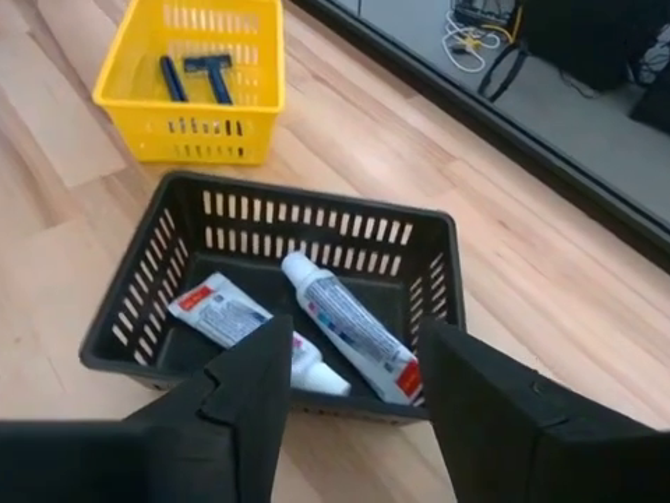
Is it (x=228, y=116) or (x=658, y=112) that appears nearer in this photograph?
(x=228, y=116)

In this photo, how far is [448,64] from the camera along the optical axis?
2065 millimetres

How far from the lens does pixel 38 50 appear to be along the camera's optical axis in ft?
1.229

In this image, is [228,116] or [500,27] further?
[500,27]

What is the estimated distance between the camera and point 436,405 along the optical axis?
0.093 metres

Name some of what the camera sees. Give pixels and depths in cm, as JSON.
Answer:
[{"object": "yellow bin", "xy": [193, 66], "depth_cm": 36.6}, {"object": "black bin", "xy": [277, 302], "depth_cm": 25.6}]

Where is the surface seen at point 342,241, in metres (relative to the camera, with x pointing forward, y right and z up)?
(0.256, 0.004, 0.006)

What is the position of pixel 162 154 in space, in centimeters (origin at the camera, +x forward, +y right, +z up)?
(30.4, -11.7, 6.6)

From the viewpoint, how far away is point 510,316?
0.908 feet

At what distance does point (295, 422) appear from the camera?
8.62 inches

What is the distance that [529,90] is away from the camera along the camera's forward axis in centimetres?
202.2

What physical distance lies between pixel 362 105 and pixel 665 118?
2125 mm

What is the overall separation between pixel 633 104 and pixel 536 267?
2.259 meters

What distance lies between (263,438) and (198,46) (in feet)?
1.238

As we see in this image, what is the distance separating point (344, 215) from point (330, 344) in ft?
0.227

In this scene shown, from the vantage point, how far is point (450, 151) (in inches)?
14.43

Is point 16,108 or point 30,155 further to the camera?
point 16,108

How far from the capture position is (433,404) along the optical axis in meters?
0.095
